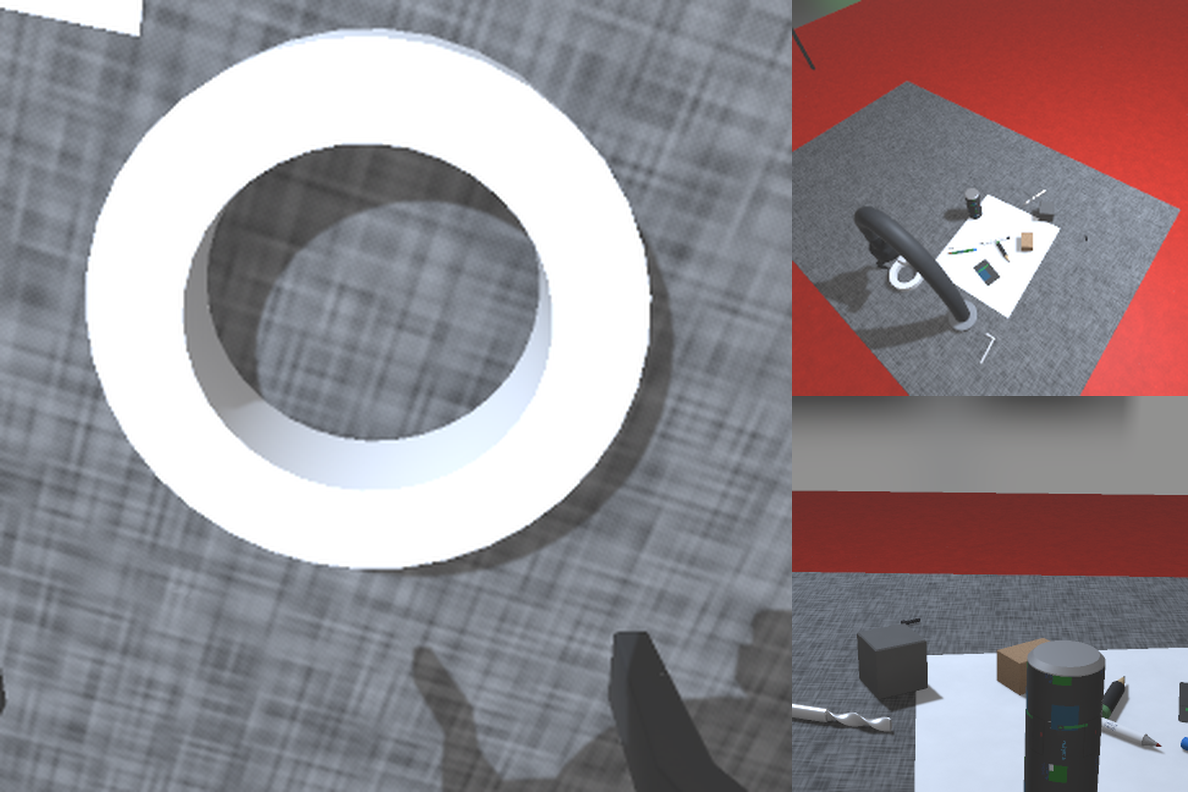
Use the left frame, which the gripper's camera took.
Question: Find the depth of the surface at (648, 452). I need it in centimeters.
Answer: ~23.9cm

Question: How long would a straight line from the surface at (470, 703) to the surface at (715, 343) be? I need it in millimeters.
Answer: ~117mm

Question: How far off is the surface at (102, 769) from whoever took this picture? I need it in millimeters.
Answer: ~284mm

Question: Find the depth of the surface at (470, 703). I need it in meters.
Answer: ~0.271m

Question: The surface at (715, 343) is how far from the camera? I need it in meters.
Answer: ~0.227m

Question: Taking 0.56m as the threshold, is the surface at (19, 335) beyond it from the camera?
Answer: nope

